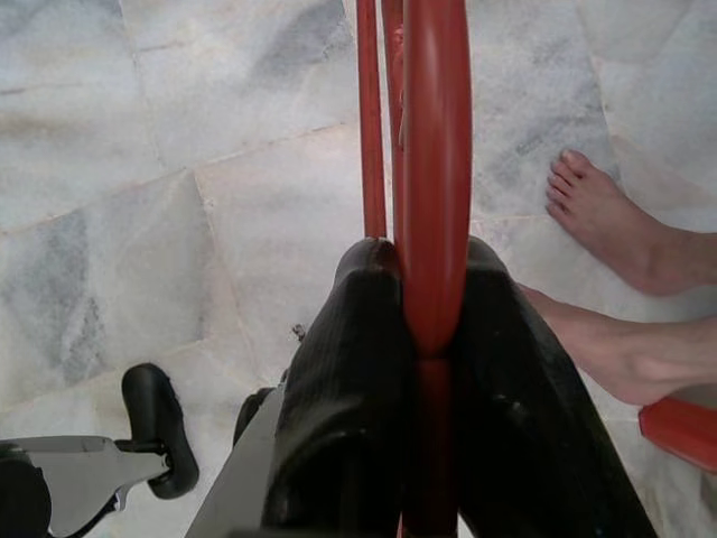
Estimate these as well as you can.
the surface at <604, 94> depth estimate - 645 mm
the surface at <528, 271> depth estimate - 650 mm
the surface at <64, 258> depth estimate - 672 mm
the surface at <448, 371> depth estimate - 64 mm
the surface at <461, 124> depth estimate - 61 mm
the surface at <629, 364> depth estimate - 461 mm
